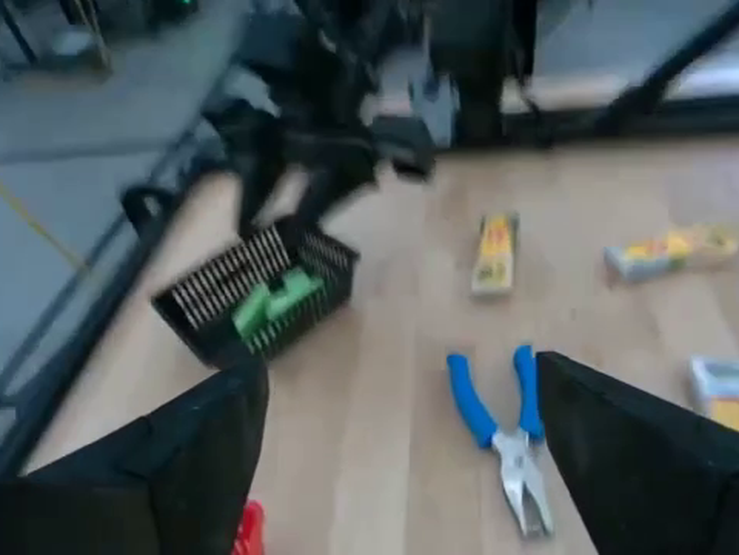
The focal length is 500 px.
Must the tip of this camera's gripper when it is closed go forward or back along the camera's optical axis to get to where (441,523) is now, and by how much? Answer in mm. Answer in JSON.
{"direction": "forward", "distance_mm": 200}

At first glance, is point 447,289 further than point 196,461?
Yes

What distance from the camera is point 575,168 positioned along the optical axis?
0.56m

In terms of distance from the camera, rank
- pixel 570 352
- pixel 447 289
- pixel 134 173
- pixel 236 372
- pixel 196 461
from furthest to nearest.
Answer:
pixel 134 173, pixel 447 289, pixel 570 352, pixel 236 372, pixel 196 461

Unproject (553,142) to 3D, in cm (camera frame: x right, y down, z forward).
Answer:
(21.5, -15.8, 59.3)

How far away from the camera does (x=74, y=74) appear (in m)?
3.86

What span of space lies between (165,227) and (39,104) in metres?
3.83

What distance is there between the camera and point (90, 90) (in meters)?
3.56

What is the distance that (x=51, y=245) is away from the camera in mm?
2178

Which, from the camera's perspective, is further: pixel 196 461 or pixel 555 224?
pixel 555 224

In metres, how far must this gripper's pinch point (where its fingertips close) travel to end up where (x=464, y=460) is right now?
0.26

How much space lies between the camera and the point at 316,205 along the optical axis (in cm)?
34.2

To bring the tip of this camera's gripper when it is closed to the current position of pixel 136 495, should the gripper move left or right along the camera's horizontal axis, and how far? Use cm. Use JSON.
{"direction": "left", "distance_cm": 3.3}

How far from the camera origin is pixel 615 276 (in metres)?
0.44

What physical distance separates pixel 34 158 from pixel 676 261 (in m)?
3.43

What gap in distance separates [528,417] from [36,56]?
485.1 centimetres

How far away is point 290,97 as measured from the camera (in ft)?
1.08

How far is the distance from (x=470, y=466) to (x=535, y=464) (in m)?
0.04

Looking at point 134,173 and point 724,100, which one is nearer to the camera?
point 724,100

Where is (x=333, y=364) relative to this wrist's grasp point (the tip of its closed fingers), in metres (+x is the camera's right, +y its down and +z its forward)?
(-0.036, 0.051, 0.299)

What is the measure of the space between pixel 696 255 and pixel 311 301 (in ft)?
1.06

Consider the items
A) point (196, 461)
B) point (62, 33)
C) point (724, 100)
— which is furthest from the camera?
point (62, 33)

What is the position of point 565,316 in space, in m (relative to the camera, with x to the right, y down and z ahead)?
(0.160, 0.032, 0.413)

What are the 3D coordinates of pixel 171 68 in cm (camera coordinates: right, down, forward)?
(-146.6, -154.4, 364.3)

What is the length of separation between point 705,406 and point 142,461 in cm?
36.4

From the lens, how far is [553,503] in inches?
12.23

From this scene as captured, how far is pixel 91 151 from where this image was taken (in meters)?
2.84
